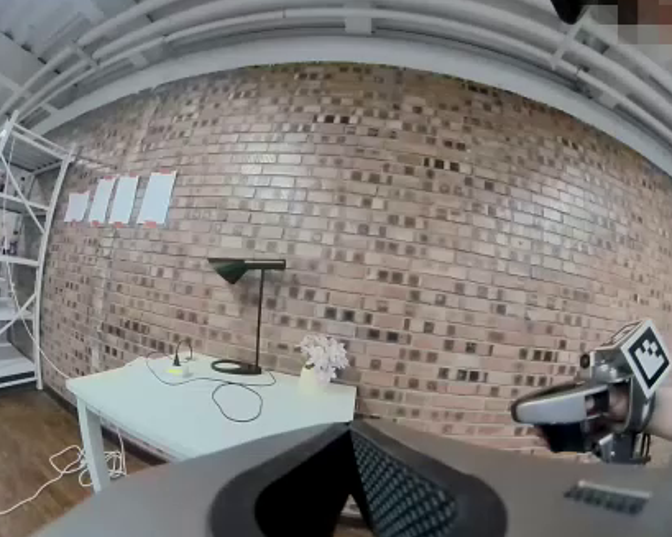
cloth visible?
no
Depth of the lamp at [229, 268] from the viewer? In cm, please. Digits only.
92.7
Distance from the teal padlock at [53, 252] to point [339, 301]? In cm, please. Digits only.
not visible
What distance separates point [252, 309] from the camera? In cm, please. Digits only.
102.7
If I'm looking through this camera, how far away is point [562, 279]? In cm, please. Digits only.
89.9
